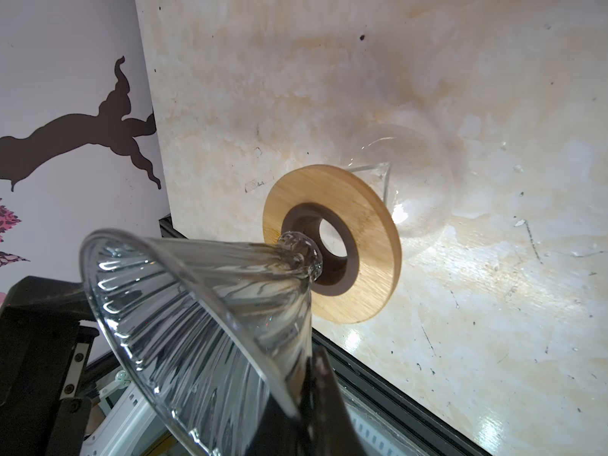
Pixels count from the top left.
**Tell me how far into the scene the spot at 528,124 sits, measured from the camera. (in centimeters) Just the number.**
17.2

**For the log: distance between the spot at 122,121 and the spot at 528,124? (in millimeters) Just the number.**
635

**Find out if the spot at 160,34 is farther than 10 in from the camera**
yes

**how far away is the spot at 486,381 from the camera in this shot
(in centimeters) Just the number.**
25.3

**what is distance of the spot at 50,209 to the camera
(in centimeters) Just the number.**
47.1

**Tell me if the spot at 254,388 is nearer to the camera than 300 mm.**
yes

